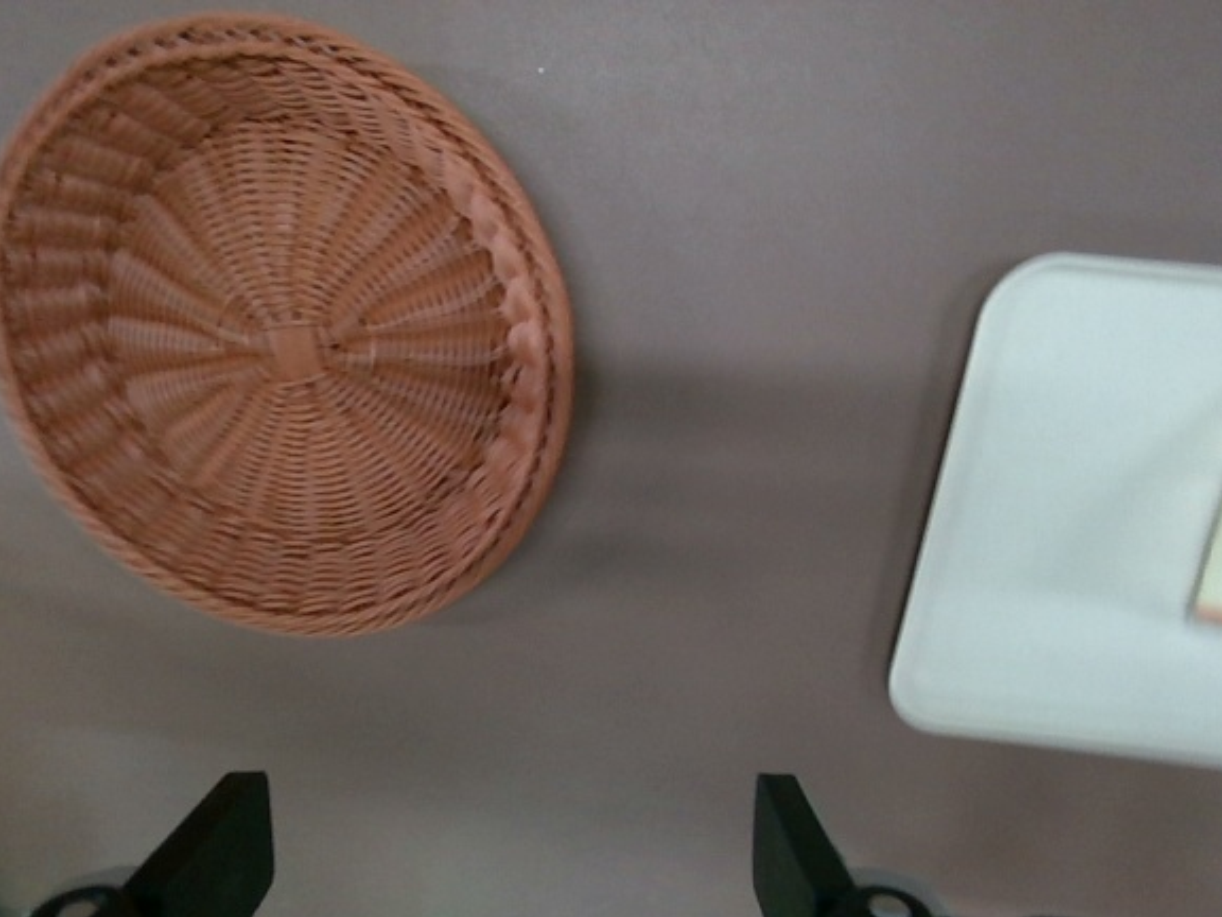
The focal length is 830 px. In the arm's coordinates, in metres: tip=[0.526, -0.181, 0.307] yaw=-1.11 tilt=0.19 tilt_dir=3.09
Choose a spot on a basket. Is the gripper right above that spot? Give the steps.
Basket: at (274, 308)
Spot straight below the gripper: (605, 436)
Offset right in the image ≈ -0.171 m
Offset up in the image ≈ 0.071 m
Image right, in the arm's axes = (cos(yaw), sin(yaw)) = (cos(-1.11), sin(-1.11)) = (0.445, -0.896)
Image up, in the arm's axes = (-sin(yaw), cos(yaw)) = (0.896, 0.445)
Move = offset right × image right + offset up × image up = -0.171 × (0.445, -0.896) + 0.071 × (0.896, 0.445) = (-0.012, 0.185) m
New position = tip + move = (0.526, -0.181) + (-0.012, 0.185) = (0.514, 0.004) m
Length of the move = √((-0.012)² + 0.185²) = 0.185 m
Lined up (within 0.02 m)? 0.185 ≥ 0.02, so no
